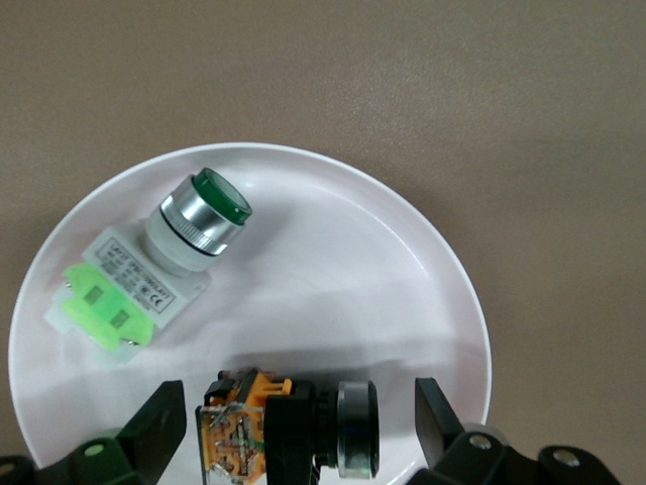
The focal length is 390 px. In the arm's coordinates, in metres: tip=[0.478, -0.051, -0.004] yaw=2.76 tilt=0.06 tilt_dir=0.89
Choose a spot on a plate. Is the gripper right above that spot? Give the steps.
Plate: at (337, 287)
Where the gripper would land: (299, 386)
Offset right in the image ≈ 0.016 m
Offset up in the image ≈ 0.042 m
Image right, in the arm's axes = (cos(yaw), sin(yaw)) = (cos(2.76), sin(2.76)) = (-0.928, 0.372)
Image up, in the arm's axes = (-sin(yaw), cos(yaw)) = (-0.372, -0.928)
Move = offset right · image right + offset up · image up = 0.016 · (-0.928, 0.372) + 0.042 · (-0.372, -0.928) = (-0.030, -0.033) m
New position = tip + move = (0.478, -0.051) + (-0.030, -0.033) = (0.448, -0.084) m
Distance to move = √((-0.030)² + (-0.033)²) = 0.045 m
Lined up (within 0.02 m)? 0.045 ≥ 0.02, so no
